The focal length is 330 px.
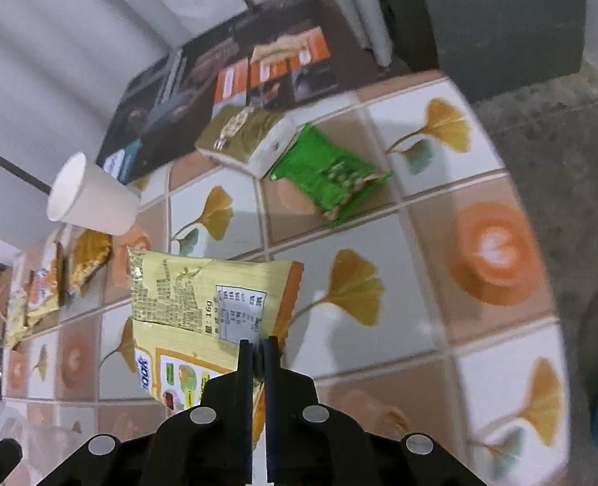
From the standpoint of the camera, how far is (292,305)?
0.419 ft

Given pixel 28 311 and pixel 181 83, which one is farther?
pixel 181 83

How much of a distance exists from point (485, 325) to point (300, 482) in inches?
5.50

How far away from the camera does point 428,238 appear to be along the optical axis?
19.0 cm

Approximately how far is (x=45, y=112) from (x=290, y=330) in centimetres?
100.8

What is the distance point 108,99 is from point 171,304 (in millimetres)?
935

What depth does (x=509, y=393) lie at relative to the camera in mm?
134

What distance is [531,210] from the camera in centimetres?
58.4

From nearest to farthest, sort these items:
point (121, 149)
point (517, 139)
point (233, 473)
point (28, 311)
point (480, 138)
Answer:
point (233, 473) < point (480, 138) < point (28, 311) < point (121, 149) < point (517, 139)

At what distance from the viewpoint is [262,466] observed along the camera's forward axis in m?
0.17

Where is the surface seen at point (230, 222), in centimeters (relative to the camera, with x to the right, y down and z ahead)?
(-5.4, -1.7, 25.8)

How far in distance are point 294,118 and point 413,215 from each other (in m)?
0.14

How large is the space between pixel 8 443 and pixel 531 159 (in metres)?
0.95

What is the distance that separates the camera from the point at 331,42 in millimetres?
397

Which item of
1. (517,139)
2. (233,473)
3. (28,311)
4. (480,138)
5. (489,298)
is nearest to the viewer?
(233,473)

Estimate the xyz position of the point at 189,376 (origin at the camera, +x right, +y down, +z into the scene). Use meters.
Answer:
(-0.050, 0.061, 0.137)

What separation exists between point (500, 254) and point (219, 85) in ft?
1.50

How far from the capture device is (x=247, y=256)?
23.7cm

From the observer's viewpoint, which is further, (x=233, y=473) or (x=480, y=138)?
(x=480, y=138)

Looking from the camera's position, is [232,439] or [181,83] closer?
[232,439]

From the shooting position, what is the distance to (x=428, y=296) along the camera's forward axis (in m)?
0.17

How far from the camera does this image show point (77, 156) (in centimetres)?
26.6

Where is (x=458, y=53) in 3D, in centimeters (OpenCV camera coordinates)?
(37.5, -43.7, 60.3)
